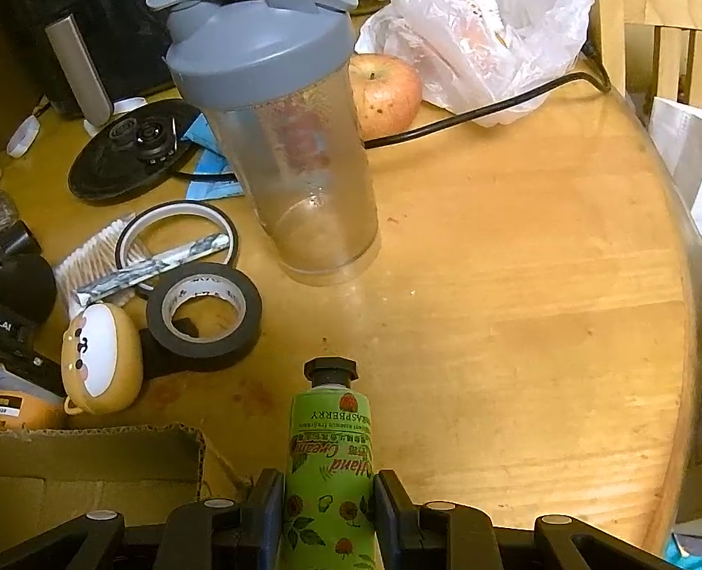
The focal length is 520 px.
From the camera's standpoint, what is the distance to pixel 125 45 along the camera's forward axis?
509 mm

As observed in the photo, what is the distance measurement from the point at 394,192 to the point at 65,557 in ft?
1.15

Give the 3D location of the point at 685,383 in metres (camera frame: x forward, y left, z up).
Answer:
(0.265, -0.196, -0.051)

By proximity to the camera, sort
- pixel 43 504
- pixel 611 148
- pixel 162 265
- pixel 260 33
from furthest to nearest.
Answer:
pixel 611 148
pixel 162 265
pixel 43 504
pixel 260 33

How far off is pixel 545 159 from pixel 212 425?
0.31m

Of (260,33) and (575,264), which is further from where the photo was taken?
(575,264)

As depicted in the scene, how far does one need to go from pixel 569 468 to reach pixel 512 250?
14.8 centimetres

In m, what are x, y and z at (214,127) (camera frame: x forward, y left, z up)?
(0.255, 0.067, 0.081)

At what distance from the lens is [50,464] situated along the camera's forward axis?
0.27 metres

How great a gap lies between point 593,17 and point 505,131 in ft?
0.59

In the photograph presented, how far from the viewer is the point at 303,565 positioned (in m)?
0.11

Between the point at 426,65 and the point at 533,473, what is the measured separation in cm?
33.0

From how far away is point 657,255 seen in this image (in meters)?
0.32

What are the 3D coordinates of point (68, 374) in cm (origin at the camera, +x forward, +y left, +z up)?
(28.1, 16.7, -4.9)

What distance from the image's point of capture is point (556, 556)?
72 millimetres

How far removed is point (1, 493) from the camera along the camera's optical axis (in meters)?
0.29

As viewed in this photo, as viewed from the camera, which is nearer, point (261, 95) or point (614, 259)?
point (261, 95)

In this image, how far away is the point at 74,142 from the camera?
1.837ft

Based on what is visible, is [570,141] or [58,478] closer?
[58,478]

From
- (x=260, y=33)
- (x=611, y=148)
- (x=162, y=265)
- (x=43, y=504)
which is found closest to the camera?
(x=260, y=33)

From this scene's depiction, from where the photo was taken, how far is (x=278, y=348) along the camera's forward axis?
0.33 metres

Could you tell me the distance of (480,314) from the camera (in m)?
0.32

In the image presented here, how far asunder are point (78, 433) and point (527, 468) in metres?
0.23
